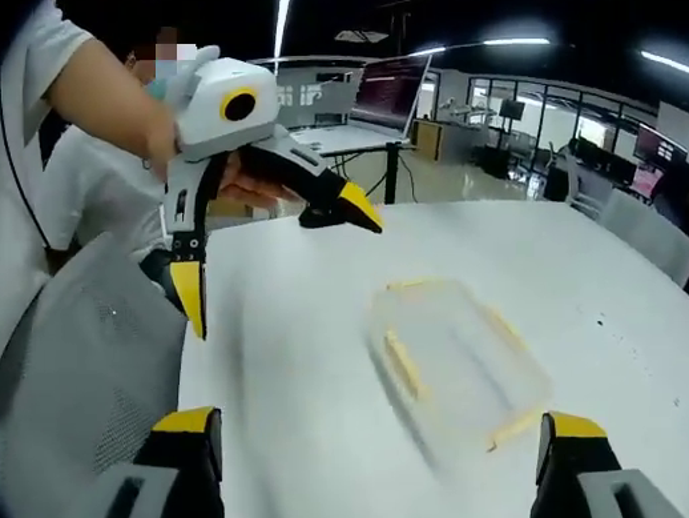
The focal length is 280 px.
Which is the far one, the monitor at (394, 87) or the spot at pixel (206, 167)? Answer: the monitor at (394, 87)
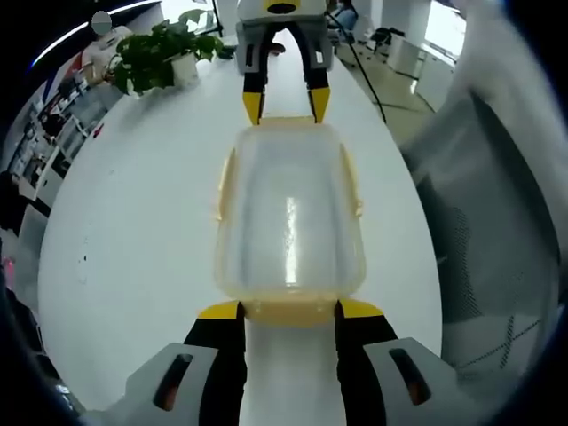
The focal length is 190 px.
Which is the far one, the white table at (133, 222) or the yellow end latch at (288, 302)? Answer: the white table
